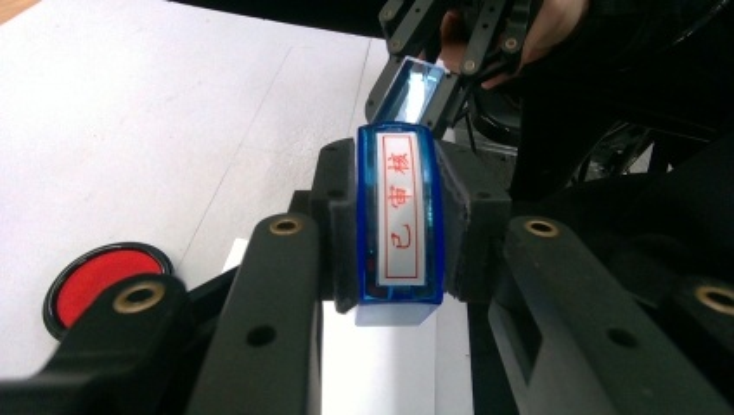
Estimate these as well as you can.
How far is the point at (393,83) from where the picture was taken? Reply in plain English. Looks like 19.1 cm.
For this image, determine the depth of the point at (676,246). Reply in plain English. 28.9 cm from the camera.
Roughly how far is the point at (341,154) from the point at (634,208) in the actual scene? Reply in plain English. Around 35.1 cm.
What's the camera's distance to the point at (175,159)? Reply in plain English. About 31.3 cm.
